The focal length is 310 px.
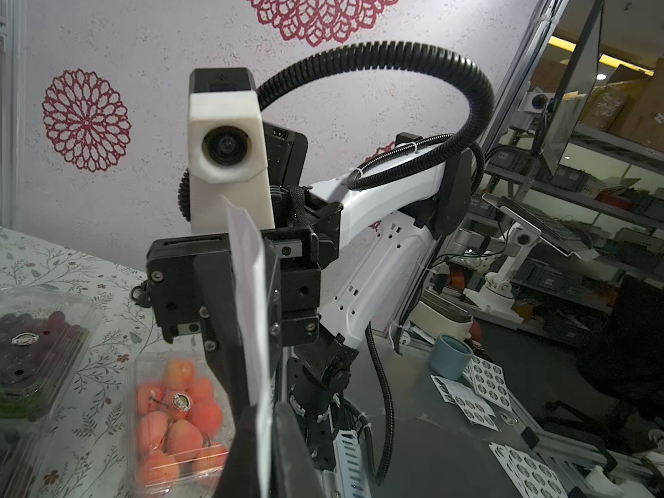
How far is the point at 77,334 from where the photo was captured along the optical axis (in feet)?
1.21

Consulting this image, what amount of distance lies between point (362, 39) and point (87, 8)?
0.57m

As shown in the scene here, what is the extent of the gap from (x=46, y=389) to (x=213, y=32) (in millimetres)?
645

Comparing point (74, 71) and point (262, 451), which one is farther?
point (74, 71)

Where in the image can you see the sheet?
(252, 305)

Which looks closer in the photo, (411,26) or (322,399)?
(322,399)

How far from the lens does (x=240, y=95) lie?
13.0 centimetres

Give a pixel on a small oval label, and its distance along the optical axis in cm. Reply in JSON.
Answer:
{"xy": [24, 338], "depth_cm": 31.3}

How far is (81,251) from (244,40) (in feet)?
2.04

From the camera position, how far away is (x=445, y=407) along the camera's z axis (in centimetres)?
69.2

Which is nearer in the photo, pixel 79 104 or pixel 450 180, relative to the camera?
pixel 450 180

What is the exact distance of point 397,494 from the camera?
0.46 metres

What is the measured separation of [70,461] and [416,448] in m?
0.50

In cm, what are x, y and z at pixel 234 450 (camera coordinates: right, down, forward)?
(-2.0, 3.9, 6.1)

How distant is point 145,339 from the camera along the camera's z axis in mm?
496

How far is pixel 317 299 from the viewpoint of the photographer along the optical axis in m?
0.16

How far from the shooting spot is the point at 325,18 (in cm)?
61.5

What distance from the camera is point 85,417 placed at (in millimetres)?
347

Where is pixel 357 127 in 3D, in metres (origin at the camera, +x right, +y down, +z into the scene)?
(0.047, -0.246, 0.688)
